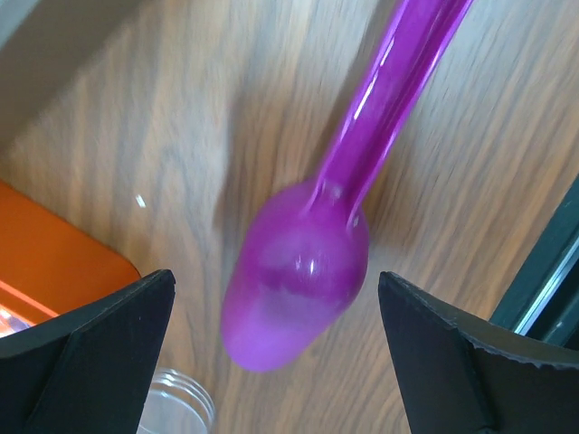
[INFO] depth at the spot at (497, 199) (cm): 16
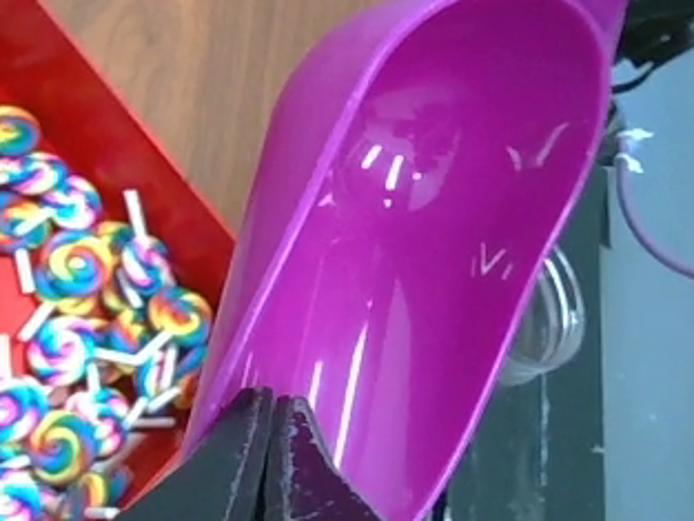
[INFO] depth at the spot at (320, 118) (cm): 13
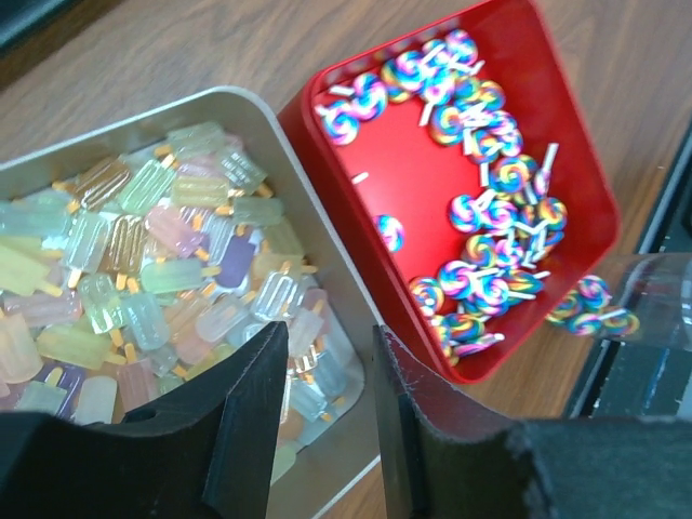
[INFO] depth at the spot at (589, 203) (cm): 31
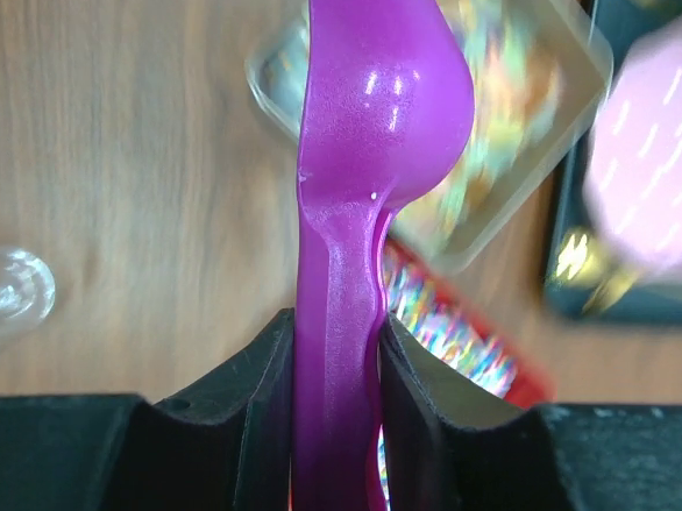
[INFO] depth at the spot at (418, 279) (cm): 34
